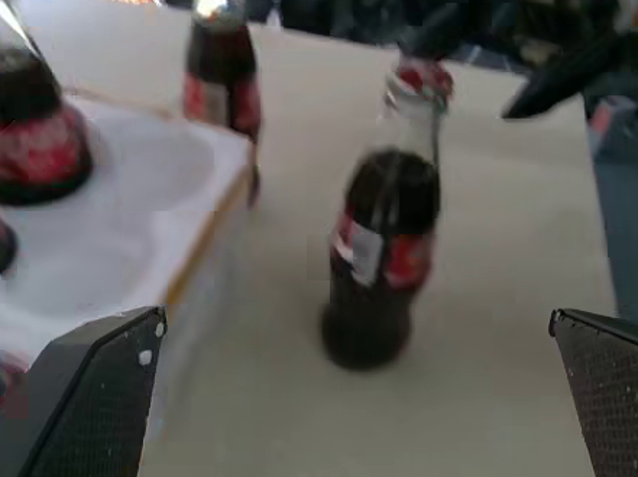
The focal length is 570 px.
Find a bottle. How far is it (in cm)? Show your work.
Location: (385, 229)
Edge pixels: (344, 208), (436, 222)
Apparent span = √((436 - 344)² + (222 - 208)²) = 93 px
Real span ≈ 4.6 cm
Depth = focal length × real span / apparent span = 570 × 4.6 / 93 = 28.2 cm
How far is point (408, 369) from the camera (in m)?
0.348
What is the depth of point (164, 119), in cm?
33.4
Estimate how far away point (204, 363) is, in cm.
33.4
